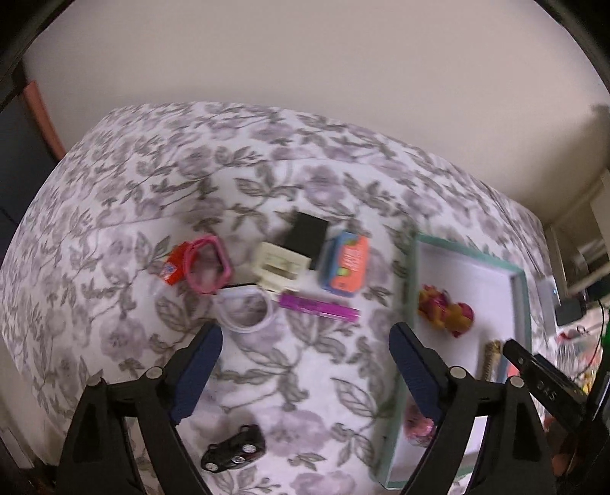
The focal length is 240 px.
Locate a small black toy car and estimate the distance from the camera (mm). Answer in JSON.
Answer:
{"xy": [235, 453], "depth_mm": 148}

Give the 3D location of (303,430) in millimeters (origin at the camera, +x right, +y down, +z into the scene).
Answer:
(-1, 166, 188)

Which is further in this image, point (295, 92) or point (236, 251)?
point (295, 92)

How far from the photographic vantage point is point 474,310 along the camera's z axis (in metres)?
0.25

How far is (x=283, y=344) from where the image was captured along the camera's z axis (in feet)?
0.74

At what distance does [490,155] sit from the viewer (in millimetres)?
339

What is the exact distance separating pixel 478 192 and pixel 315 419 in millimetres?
475

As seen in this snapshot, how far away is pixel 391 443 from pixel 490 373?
0.15 meters

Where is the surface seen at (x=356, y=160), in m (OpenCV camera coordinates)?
(0.084, -0.163, 0.345)

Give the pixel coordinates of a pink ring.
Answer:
[208,263]

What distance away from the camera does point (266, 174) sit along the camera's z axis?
1.023 feet

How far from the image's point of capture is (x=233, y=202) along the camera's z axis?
291mm

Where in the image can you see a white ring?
(246, 308)

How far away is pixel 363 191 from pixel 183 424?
369 millimetres

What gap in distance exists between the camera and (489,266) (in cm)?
27.5

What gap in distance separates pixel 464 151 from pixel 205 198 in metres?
0.49

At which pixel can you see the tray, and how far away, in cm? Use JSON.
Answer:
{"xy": [416, 275], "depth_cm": 23.7}

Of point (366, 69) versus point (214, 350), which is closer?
point (214, 350)

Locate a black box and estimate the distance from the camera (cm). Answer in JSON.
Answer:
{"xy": [307, 236], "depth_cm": 24.7}

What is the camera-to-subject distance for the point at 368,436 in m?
0.19

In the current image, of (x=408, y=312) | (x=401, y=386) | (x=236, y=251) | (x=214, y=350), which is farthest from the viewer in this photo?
(x=236, y=251)

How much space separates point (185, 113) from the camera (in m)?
0.39

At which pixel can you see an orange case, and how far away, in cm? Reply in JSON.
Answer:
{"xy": [345, 265], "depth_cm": 24.5}
